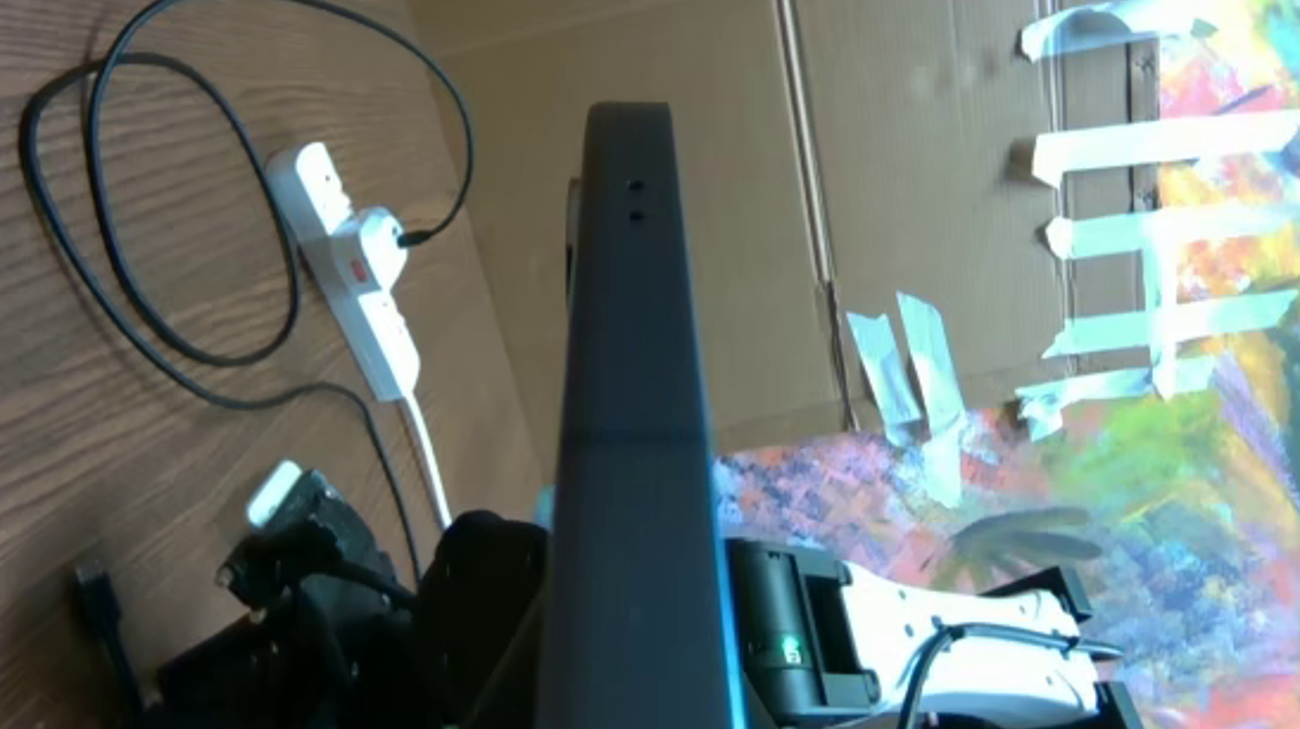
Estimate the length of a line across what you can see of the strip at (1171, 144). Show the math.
Physical size ≈ 32.2 cm
Edge pixels: (1033, 162), (1297, 129)
Size in the image = √((1297 - 1033)² + (162 - 129)²) = 266 px
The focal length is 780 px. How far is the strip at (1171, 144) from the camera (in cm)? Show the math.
Depth = focal length · physical size / size in the image = 780 · 32.2 / 266 = 94.4 cm
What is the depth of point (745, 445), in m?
1.094
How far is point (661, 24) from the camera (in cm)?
92.6
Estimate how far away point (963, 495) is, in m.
1.111
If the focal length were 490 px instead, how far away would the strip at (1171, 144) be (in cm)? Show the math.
Depth = focal length · physical size / size in the image = 490 · 32.2 / 266 = 59.3 cm
